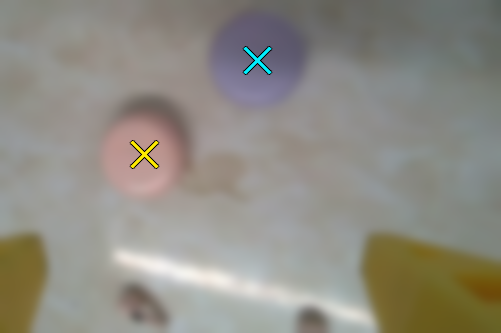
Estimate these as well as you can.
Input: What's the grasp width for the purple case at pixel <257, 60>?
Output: 4.8 centimetres
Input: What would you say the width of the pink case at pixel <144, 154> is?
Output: 4.8 centimetres
